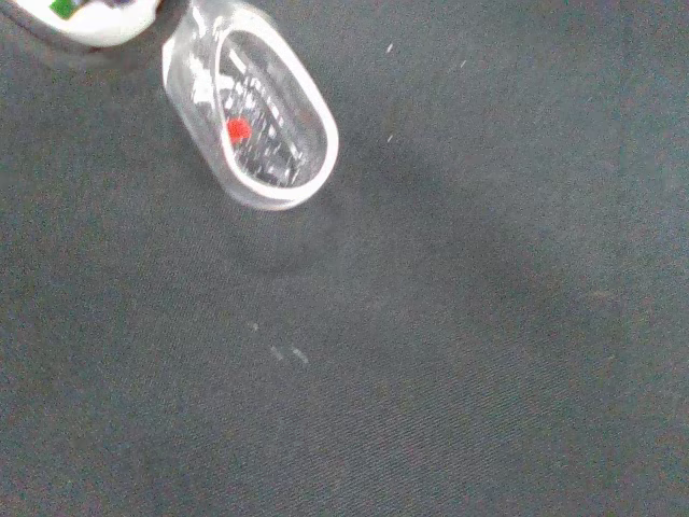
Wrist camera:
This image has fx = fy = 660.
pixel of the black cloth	(452, 354)
